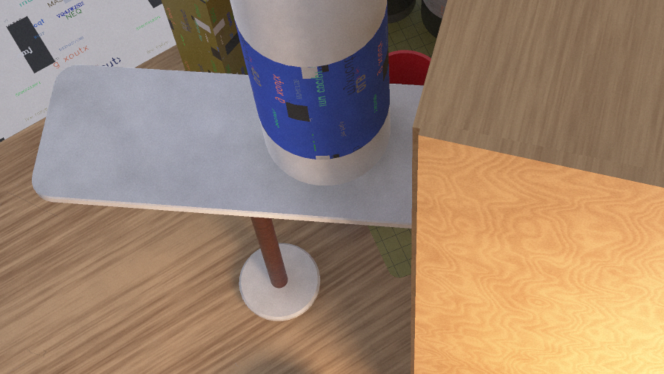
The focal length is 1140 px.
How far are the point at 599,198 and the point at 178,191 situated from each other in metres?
0.35

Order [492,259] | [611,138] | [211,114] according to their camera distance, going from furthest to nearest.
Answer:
1. [211,114]
2. [492,259]
3. [611,138]

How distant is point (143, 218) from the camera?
1.08 meters

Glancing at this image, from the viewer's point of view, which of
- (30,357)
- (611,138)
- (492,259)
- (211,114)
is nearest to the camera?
(611,138)

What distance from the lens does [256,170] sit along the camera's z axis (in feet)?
2.55

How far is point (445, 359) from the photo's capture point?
77.8 cm

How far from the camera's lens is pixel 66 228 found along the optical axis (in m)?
1.08

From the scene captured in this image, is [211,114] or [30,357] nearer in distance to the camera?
[211,114]

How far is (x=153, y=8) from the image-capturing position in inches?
84.80

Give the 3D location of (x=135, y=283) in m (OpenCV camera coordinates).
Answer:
(-0.182, 0.089, 1.055)

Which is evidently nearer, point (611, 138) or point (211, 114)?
point (611, 138)

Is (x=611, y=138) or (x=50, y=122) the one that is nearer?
(x=611, y=138)

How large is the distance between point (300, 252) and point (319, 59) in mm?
446

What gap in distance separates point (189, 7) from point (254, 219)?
0.630ft

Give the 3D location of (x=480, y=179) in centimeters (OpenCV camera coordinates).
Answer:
(6.7, -0.3, 51.4)

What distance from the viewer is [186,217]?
108.1cm

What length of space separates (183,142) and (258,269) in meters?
0.28

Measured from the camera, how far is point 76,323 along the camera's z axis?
1.04m

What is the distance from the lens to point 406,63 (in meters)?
1.03

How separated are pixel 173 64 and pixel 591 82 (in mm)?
715

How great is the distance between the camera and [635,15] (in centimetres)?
51.1

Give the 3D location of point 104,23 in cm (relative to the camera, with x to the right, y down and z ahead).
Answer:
(-42.8, -30.8, 214.6)

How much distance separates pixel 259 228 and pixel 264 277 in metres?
0.14
